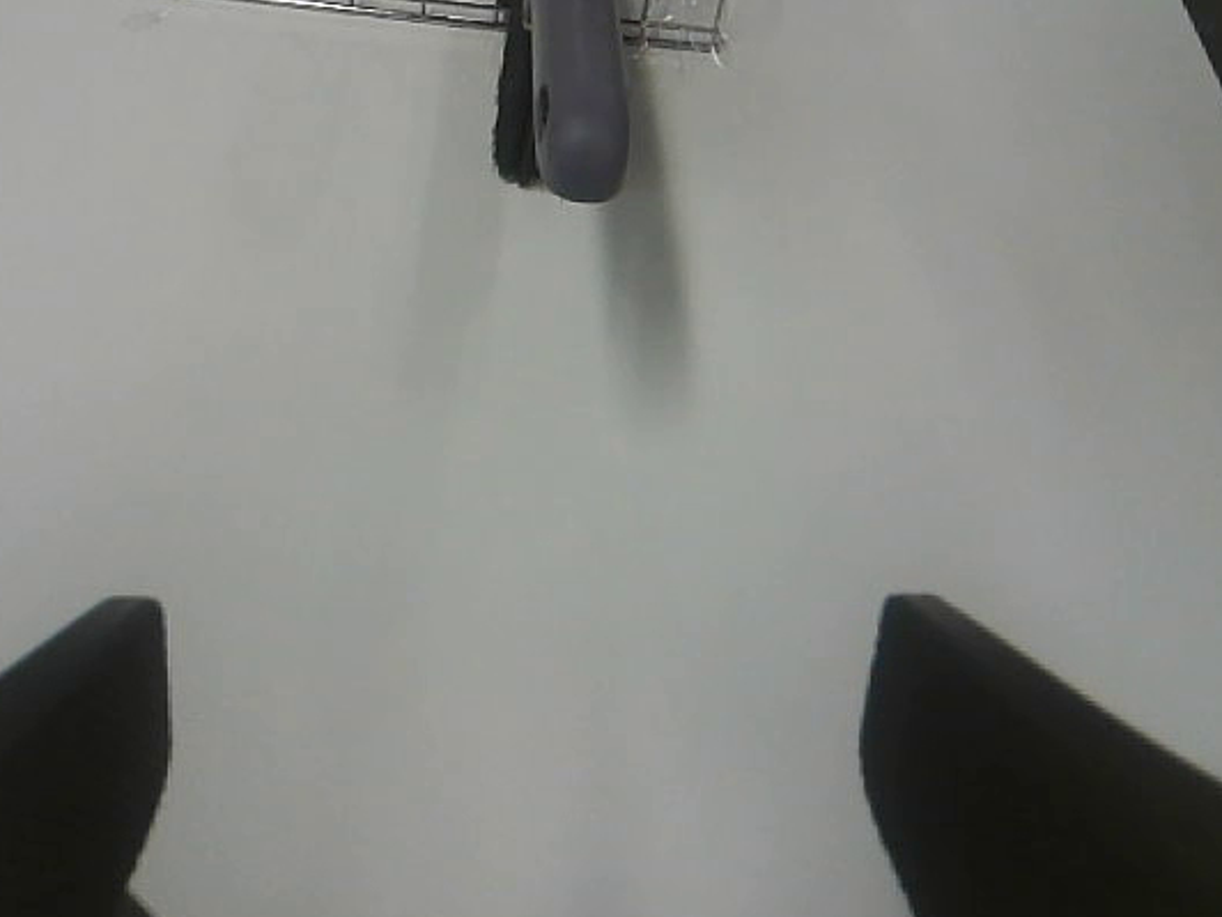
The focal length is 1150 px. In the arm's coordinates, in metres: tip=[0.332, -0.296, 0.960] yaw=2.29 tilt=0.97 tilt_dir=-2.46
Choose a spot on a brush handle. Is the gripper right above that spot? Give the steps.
Brush handle: pixel (579, 102)
Going straight down, the gripper lands: below the picture
Error right in the picture ≈ 0.027 m
Error up in the picture ≈ 0.199 m
Picture right, in the arm's axes = (cos(yaw), sin(yaw)) = (cos(2.29), sin(2.29)) = (-0.659, 0.752)
Picture up, in the arm's axes = (-sin(yaw), cos(yaw)) = (-0.752, -0.659)
Move = error right × picture right + error up × picture up = 0.027 × (-0.659, 0.752) + 0.199 × (-0.752, -0.659) = (-0.167, -0.111) m
Target = tip + move = (0.332, -0.296) + (-0.167, -0.111) = (0.165, -0.407) m
Distance to move = √((-0.167)² + (-0.111)²) = 0.201 m
Lined up (within 0.02 m)? 0.201 ≥ 0.02, so no
